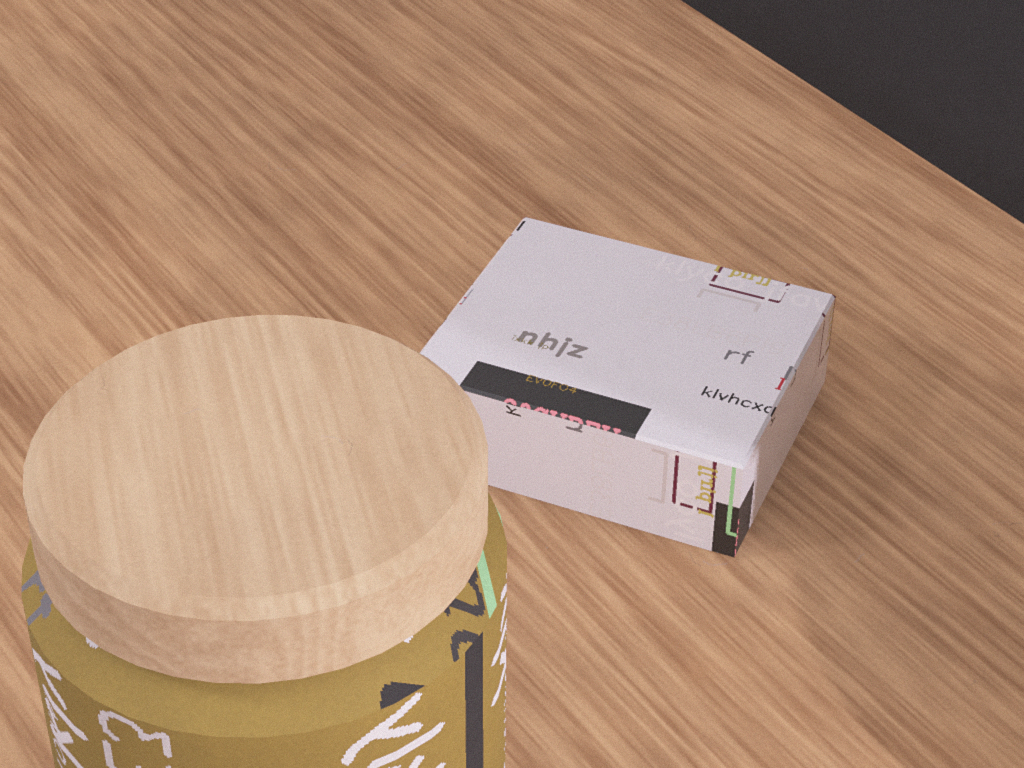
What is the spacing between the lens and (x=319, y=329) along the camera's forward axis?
11.58 inches

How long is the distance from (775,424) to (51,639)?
244 mm

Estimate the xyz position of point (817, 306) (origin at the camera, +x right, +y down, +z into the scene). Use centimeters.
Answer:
(7.5, -1.9, 50.7)

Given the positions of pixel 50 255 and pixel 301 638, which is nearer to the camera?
pixel 301 638

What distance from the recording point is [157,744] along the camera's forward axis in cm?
26.5

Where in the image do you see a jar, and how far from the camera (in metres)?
(266, 557), 0.257 metres

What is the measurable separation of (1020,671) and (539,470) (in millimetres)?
118

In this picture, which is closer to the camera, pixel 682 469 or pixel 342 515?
pixel 342 515

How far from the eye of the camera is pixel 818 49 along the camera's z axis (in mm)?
870

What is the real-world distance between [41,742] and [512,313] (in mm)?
152

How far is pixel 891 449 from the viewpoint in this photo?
51.0 centimetres

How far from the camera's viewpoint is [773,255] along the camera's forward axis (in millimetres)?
574

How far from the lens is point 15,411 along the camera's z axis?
1.701ft

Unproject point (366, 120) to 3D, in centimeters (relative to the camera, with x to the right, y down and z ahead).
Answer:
(-4.4, -8.0, 62.8)

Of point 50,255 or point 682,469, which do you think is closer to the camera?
point 682,469

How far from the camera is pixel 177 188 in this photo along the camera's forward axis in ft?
1.961

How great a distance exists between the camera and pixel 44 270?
0.566 meters

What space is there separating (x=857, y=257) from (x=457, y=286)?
0.365 ft
